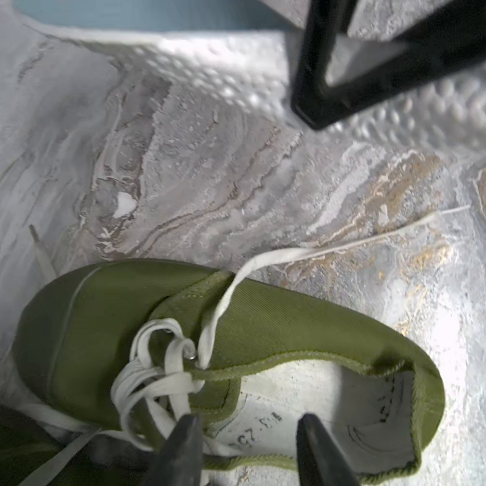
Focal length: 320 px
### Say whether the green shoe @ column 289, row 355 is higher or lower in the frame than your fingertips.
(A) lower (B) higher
B

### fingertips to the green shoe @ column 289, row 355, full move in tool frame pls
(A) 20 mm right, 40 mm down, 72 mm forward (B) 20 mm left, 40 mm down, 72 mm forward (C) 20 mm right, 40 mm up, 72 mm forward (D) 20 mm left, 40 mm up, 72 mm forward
A

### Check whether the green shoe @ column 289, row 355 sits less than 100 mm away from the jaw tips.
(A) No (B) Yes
B

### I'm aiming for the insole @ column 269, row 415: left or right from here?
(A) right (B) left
A

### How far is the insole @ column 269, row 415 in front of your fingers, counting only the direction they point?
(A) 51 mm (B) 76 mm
B

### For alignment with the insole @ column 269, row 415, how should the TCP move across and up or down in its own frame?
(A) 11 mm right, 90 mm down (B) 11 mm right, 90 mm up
A

